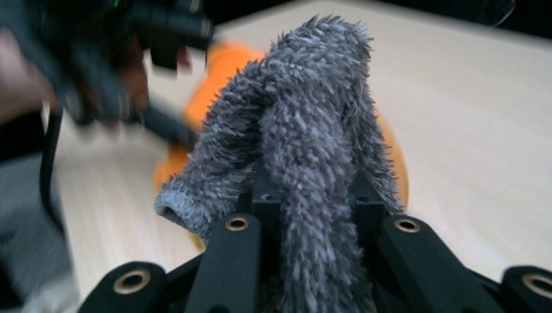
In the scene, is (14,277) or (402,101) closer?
(402,101)

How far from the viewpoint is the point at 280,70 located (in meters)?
0.08

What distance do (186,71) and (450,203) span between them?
0.39 m

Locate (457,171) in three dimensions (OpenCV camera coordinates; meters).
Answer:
(0.157, 0.013, 0.251)

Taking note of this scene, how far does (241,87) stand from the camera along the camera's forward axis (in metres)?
0.09

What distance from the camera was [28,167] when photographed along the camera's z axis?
138.5 cm

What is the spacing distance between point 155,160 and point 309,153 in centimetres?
26.2

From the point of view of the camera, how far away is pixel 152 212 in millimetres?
250

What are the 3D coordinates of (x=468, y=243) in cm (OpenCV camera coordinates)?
(13.4, 6.1, 20.2)

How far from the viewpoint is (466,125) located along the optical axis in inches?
11.57

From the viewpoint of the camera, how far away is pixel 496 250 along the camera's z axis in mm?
197

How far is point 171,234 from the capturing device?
23.2cm

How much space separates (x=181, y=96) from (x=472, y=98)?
0.36 m

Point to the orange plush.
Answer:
(214, 75)

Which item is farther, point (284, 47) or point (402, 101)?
point (402, 101)

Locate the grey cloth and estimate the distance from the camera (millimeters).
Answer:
[314,116], 80 millimeters

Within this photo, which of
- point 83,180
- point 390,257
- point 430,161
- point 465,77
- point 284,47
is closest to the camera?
point 390,257

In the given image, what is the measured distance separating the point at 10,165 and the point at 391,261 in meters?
1.87

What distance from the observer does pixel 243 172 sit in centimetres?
9.9
